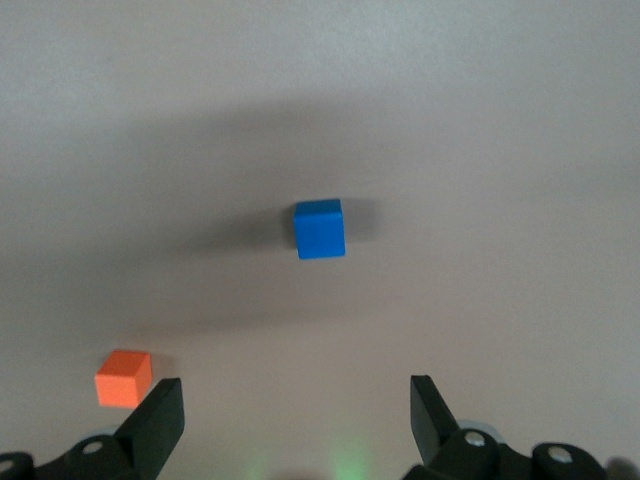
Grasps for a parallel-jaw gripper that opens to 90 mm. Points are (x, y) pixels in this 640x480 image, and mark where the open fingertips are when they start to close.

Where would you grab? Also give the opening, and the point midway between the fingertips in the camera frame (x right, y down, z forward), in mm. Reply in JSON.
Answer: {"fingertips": [[100, 359], [152, 387]], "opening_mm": 75, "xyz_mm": [-259, 175, 509]}

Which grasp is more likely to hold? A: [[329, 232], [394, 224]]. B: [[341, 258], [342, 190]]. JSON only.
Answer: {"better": "B", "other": "finger_hits_object"}

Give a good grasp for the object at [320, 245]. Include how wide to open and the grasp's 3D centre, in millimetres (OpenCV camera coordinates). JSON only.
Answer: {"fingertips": [[288, 229], [353, 223]], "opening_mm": 71, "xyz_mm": [-2, -17, 423]}

